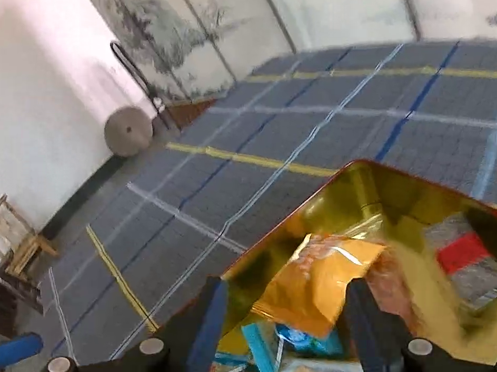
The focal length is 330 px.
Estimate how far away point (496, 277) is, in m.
0.139
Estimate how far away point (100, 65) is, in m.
2.546
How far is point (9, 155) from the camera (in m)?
2.187
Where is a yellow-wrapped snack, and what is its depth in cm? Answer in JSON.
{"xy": [306, 294], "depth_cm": 17.9}
